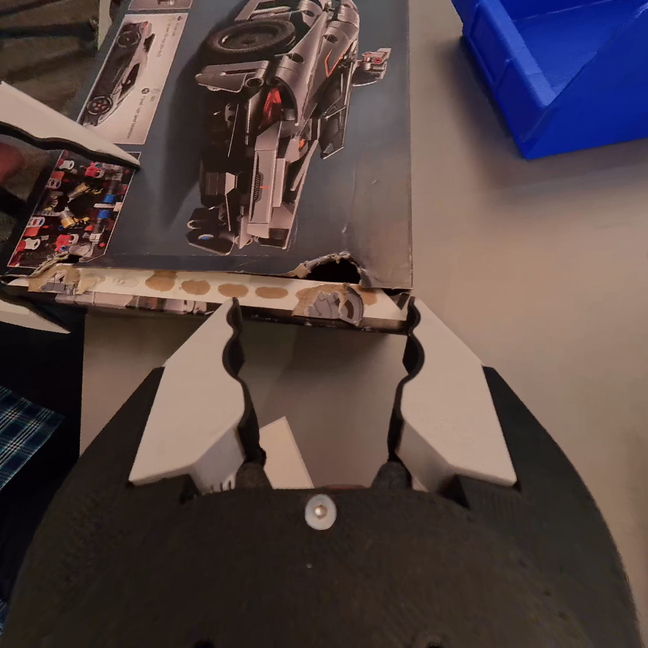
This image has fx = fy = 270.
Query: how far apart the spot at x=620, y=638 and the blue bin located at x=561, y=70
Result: Close to 416 mm.
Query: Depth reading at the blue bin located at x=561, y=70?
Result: It's 266 mm away.
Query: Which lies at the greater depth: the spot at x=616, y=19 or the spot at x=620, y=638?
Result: The spot at x=616, y=19 is further away.
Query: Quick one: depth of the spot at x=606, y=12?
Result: The camera is 281 mm from the spot at x=606, y=12.
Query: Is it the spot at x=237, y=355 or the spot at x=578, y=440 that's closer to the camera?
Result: The closer one is the spot at x=237, y=355.
